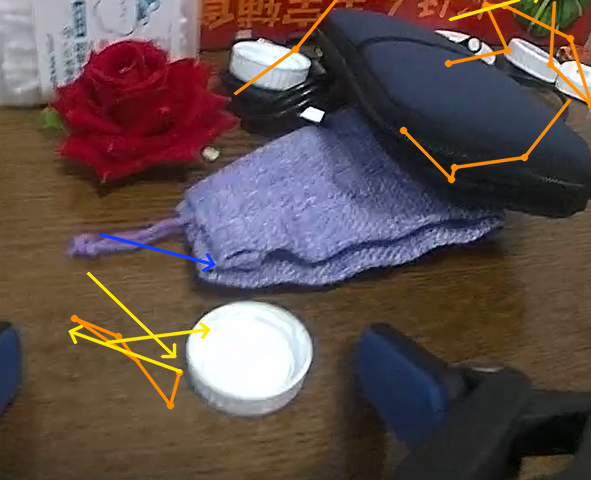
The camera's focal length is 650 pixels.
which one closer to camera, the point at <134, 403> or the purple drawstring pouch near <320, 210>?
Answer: point at <134, 403>
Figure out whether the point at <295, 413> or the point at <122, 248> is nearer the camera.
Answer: point at <295, 413>
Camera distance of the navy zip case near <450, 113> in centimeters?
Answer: 17.2
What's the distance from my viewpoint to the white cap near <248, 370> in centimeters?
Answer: 15.3
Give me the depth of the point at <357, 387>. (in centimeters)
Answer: 16.3
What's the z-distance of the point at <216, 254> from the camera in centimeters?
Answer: 17.2
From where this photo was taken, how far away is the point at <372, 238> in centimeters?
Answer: 18.0
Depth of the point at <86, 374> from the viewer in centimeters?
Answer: 15.6
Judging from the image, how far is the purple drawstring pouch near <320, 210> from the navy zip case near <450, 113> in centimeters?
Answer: 4.6
